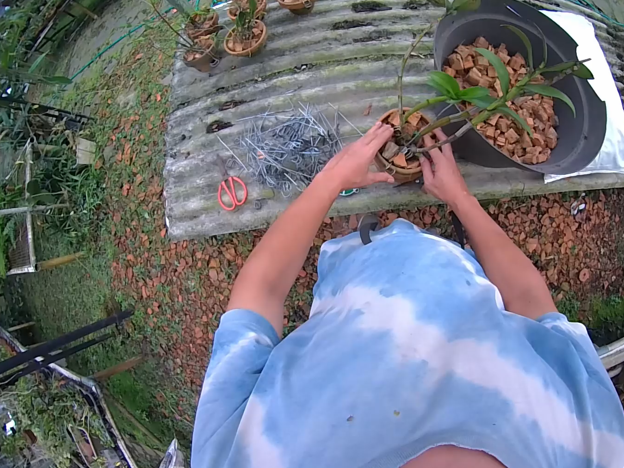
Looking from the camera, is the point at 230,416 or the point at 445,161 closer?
the point at 230,416

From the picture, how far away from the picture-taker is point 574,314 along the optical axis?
104.2 cm

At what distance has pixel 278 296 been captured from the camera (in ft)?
1.271

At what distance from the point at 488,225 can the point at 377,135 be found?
0.278 m

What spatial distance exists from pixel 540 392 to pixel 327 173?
46.6 cm

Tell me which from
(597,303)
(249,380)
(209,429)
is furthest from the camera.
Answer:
(597,303)

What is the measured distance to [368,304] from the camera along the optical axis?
0.289 metres

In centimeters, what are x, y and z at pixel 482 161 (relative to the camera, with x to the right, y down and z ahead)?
(48.7, -21.6, 70.3)

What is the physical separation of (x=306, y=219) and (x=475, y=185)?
57.8 cm

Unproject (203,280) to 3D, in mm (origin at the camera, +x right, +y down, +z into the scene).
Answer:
(-634, 260, 1549)

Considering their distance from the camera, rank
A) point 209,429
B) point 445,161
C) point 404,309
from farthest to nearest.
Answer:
1. point 445,161
2. point 404,309
3. point 209,429

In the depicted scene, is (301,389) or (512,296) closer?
(301,389)

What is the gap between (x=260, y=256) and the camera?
0.390m

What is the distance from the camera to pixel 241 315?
324 millimetres

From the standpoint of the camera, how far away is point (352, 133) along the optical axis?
80.5 cm

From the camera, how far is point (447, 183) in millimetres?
498

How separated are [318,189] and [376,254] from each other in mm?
166

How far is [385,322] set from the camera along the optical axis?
24.9cm

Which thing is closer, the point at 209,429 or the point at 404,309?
the point at 209,429

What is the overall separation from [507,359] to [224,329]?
29.9cm

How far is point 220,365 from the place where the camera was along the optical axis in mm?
267

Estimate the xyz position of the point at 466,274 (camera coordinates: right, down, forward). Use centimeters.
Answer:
(20.6, 5.5, 34.0)

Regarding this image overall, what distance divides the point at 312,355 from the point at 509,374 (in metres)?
0.170
